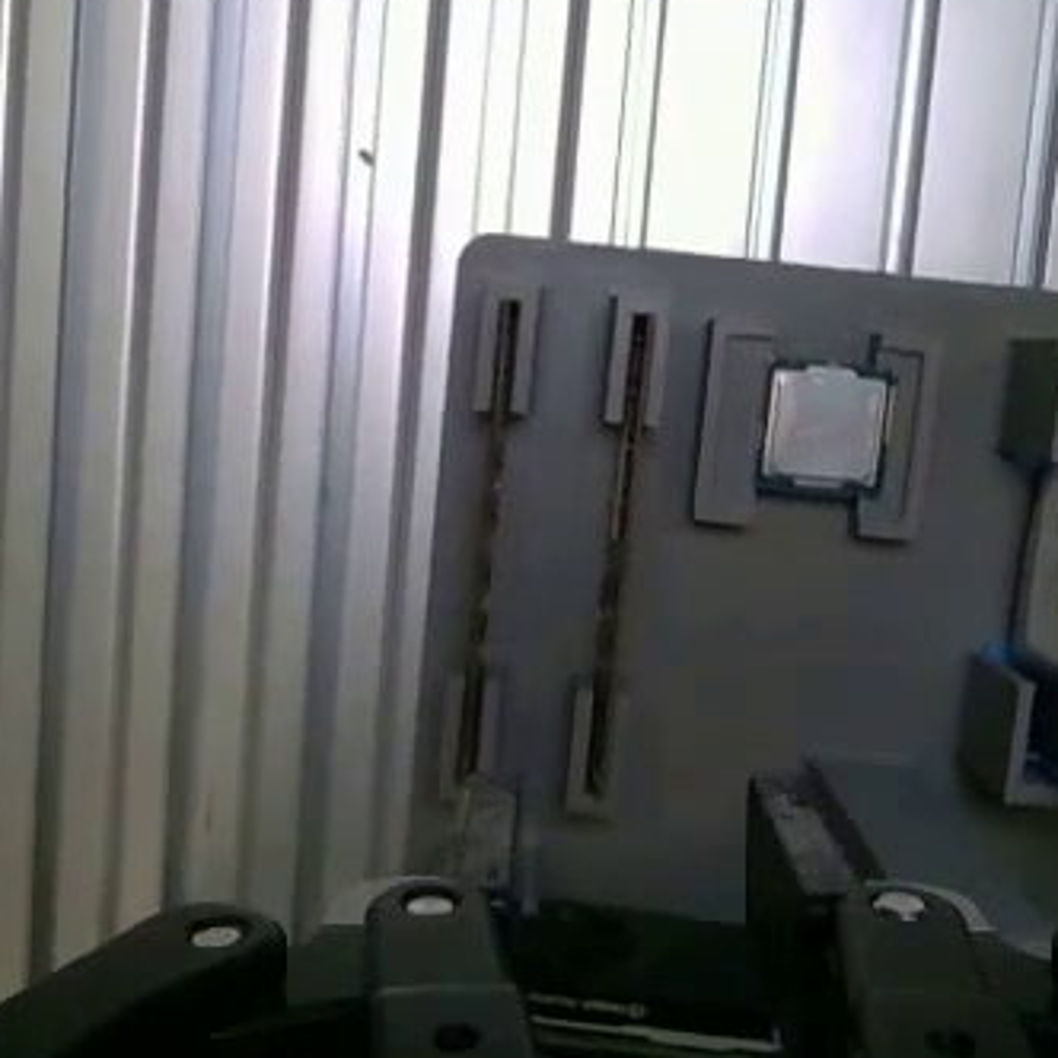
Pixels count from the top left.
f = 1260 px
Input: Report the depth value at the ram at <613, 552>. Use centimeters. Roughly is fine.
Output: 36 cm.
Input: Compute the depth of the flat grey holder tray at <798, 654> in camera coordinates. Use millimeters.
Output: 368 mm.
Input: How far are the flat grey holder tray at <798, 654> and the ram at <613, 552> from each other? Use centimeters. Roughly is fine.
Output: 6 cm.
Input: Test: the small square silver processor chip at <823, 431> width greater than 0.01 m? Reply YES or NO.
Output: YES.
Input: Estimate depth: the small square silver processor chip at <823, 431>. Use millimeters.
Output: 351 mm.
